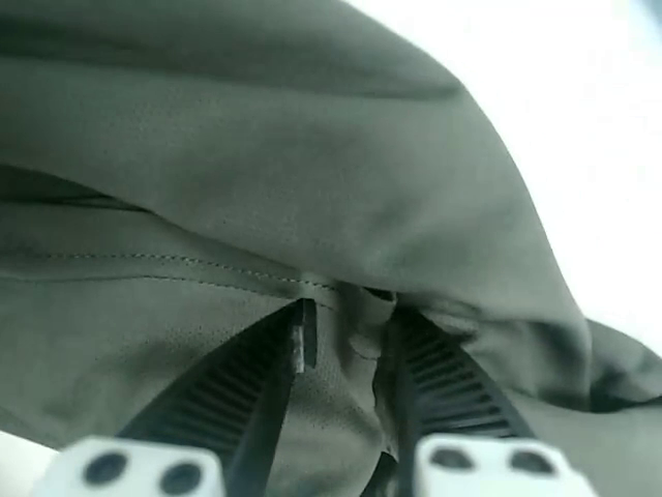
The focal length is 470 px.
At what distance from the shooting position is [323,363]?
13.7 cm

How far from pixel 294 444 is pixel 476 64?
4.58 inches

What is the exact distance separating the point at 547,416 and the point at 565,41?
0.104 meters

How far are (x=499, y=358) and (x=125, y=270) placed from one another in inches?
4.34

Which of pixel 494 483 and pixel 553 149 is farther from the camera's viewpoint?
pixel 553 149

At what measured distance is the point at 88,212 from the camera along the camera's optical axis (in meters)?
0.126

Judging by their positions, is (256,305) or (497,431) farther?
(256,305)

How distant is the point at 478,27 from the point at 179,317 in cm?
10.9

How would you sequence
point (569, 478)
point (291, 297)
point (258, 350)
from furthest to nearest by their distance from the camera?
point (291, 297)
point (258, 350)
point (569, 478)

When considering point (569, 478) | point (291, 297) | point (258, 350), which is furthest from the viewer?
point (291, 297)

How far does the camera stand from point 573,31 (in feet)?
0.356

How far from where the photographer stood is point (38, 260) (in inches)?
4.98

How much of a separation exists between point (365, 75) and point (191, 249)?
0.217 ft

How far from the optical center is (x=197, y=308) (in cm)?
13.4

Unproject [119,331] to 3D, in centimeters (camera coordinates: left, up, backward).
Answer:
(6.4, -2.4, -13.4)

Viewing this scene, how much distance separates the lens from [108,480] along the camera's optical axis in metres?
0.070

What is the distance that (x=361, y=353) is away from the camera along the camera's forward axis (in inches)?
5.40

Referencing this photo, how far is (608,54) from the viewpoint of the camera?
11.0 cm

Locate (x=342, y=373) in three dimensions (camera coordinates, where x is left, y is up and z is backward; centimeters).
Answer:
(-0.1, -3.7, -13.9)

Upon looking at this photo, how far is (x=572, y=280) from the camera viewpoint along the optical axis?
0.135 metres

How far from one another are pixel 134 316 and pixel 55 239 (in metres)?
0.029

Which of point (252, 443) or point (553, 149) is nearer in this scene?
point (252, 443)

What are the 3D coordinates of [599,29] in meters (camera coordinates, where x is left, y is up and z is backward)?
(-0.060, 0.051, -0.108)
